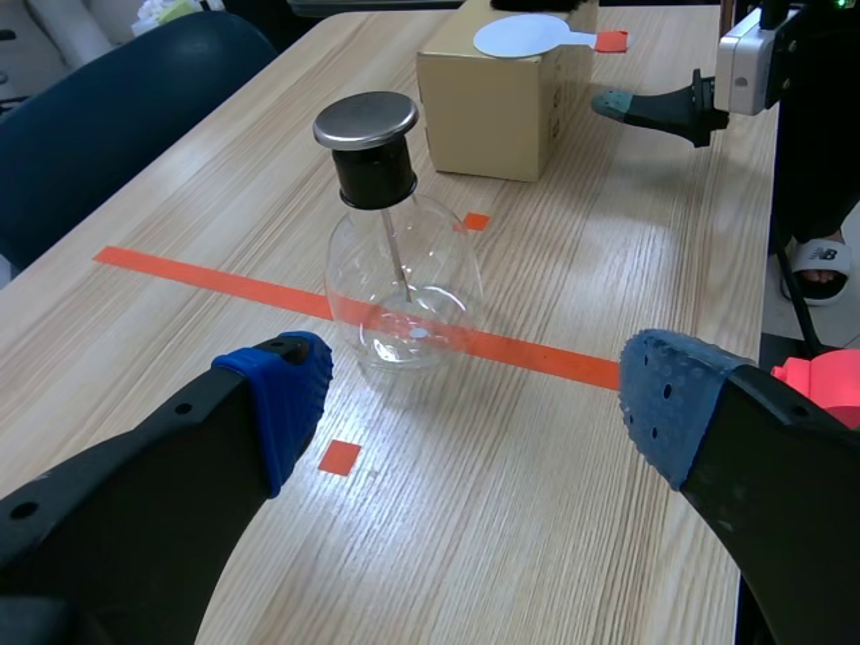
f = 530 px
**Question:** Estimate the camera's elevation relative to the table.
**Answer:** 26.9 cm

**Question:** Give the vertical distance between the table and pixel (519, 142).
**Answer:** 3.5 cm

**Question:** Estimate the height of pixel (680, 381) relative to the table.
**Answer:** 17.7 cm

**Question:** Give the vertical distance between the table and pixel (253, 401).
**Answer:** 19.1 cm

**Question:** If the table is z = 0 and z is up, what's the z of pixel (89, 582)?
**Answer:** 20.6 cm

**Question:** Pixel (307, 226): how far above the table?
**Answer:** 0.0 cm

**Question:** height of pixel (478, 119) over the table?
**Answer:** 5.3 cm

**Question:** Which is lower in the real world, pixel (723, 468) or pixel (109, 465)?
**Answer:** pixel (723, 468)

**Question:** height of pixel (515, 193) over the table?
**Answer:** 0.0 cm

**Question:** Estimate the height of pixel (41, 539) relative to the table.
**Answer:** 21.6 cm

